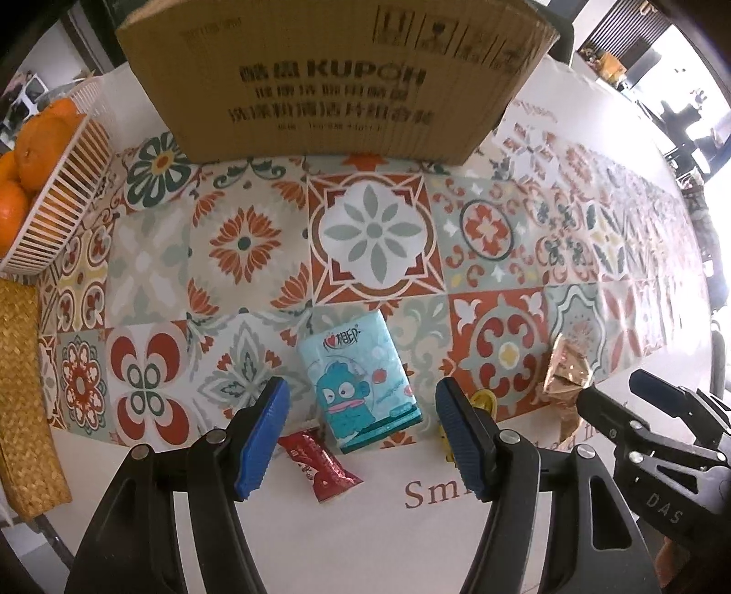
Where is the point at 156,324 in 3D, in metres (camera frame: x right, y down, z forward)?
(-0.151, 0.010, 0.167)

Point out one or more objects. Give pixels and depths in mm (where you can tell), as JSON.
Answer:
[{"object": "woven straw mat", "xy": [23, 388]}, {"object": "open cardboard box", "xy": [333, 82], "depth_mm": 119}, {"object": "light-blue tissue pack", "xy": [361, 384], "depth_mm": 148}, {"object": "red candy wrapper", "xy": [320, 466], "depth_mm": 150}]

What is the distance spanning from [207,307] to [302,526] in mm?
172

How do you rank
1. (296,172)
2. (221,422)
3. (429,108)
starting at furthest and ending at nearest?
(296,172) → (221,422) → (429,108)

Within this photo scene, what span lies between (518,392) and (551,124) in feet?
1.084

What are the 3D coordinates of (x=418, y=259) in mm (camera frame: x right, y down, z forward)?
(39, -36, 191)

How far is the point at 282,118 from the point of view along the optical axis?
14.6 centimetres

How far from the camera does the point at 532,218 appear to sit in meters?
0.208

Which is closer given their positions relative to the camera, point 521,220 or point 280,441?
point 280,441

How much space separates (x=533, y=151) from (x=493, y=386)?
0.808 feet

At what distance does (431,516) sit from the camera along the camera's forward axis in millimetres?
167

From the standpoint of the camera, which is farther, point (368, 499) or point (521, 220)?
point (521, 220)

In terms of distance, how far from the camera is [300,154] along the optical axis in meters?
0.191

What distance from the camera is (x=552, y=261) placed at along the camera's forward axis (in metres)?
0.204

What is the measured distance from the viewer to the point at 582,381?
0.158 meters

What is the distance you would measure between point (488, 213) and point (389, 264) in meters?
0.098

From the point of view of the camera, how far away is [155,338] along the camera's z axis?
0.542ft

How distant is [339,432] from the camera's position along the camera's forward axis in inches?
5.76
